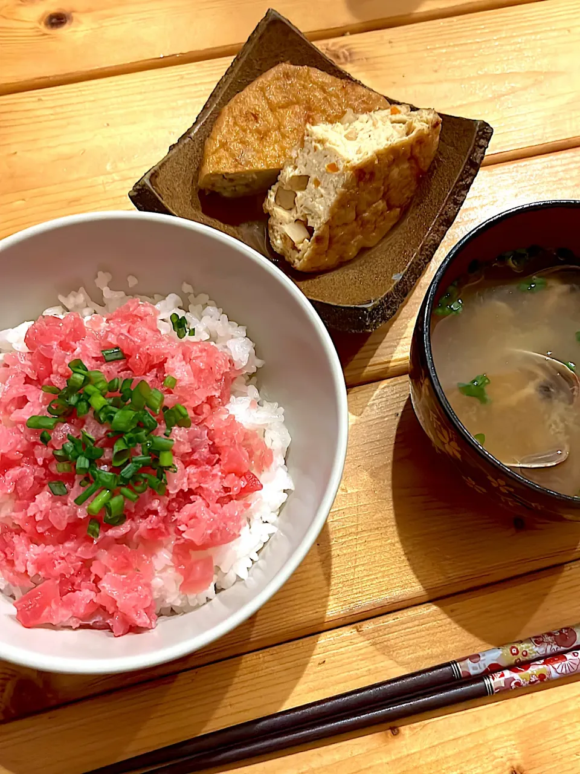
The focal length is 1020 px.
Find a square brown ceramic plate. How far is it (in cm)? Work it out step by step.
Position in the image: (246, 221)
Endpoints: (188, 130), (435, 248)
Span in the image = √((435 − 188)² + (248 − 130)²) = 274 px
True span ≈ 11.2 cm
Distance = focal length × true span ÷ span in the image = 1020 × 11.2 ÷ 274 = 41.7 cm
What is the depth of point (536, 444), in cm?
37.2
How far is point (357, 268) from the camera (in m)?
0.416
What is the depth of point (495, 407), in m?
0.376
